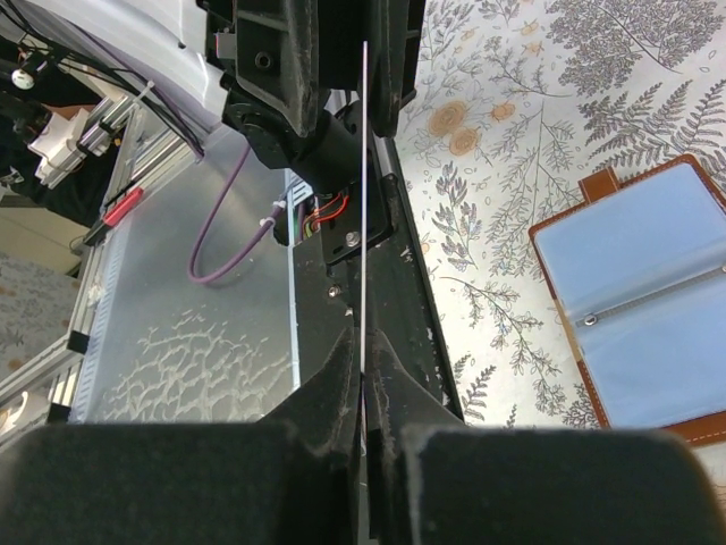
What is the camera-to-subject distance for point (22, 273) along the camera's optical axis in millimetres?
2038

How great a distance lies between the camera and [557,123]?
0.367m

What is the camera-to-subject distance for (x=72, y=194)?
51.92 inches

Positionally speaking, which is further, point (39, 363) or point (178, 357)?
point (39, 363)

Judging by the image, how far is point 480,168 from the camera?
393 millimetres

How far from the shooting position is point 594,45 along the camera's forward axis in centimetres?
38.0

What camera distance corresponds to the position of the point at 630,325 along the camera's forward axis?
26.0 cm

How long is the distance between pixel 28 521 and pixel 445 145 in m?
0.430

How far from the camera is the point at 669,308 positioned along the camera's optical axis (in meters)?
0.253

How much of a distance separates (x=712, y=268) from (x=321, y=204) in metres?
0.327

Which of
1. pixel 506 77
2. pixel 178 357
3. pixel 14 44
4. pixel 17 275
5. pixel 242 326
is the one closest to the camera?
pixel 506 77

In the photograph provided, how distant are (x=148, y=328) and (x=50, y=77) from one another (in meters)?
0.910

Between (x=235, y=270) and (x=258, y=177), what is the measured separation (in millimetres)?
133

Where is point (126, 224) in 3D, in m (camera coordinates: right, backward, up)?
(-0.388, -0.805, 0.079)

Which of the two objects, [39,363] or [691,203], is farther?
[39,363]

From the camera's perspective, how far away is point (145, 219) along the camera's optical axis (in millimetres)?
766

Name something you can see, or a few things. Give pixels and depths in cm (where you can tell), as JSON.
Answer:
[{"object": "card holder", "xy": [676, 341], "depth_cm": 24.5}, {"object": "thin credit card", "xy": [363, 227]}]

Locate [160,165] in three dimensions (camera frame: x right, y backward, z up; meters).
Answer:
(-0.345, -0.837, 0.182)
